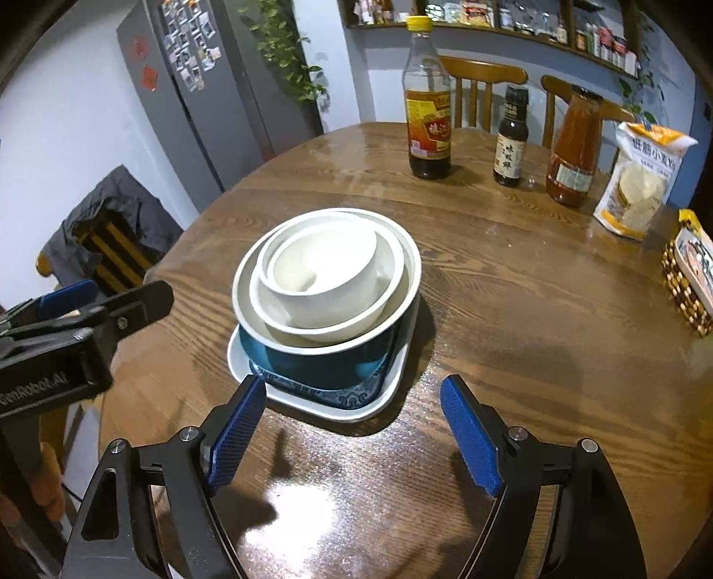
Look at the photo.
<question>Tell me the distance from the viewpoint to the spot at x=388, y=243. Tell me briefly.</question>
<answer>Depth: 19.6 centimeters.</answer>
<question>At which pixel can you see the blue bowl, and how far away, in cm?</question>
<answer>x=329, y=361, 19.6 centimeters</answer>
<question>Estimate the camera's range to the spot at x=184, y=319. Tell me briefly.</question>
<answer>Roughly 28.6 centimeters.</answer>
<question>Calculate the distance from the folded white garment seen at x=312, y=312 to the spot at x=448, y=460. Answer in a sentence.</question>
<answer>There isn't a folded white garment in this view.</answer>
